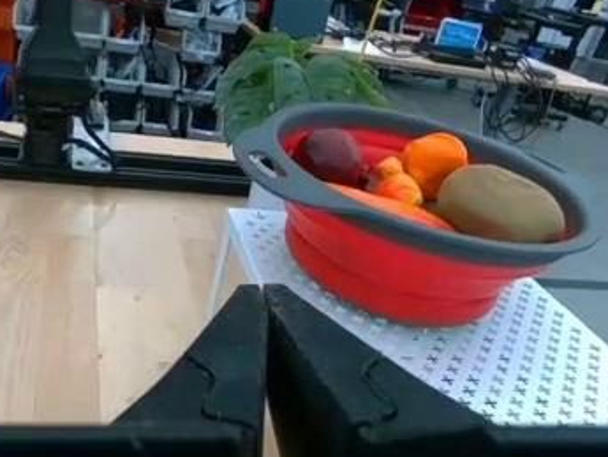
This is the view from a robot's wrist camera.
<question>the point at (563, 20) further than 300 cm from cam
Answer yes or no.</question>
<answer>Yes.</answer>
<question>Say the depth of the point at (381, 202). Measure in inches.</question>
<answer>About 14 in.</answer>
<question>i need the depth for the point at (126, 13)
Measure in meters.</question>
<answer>About 2.10 m.</answer>
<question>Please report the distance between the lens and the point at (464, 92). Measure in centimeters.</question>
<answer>About 493 cm.</answer>
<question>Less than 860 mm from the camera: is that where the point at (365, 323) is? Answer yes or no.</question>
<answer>Yes.</answer>
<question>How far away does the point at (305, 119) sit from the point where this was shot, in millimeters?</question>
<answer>About 406 mm.</answer>
